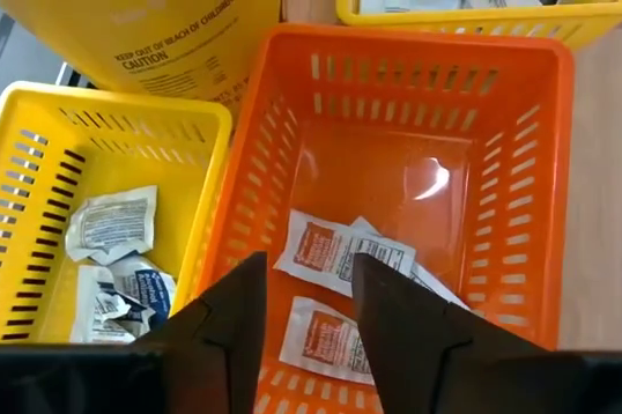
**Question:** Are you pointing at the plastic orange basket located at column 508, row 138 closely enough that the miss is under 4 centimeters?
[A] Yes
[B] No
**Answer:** B

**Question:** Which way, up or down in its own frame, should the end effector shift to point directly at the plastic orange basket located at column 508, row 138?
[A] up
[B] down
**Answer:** A

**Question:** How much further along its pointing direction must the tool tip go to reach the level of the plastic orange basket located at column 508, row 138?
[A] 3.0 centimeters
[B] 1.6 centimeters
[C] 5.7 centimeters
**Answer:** C

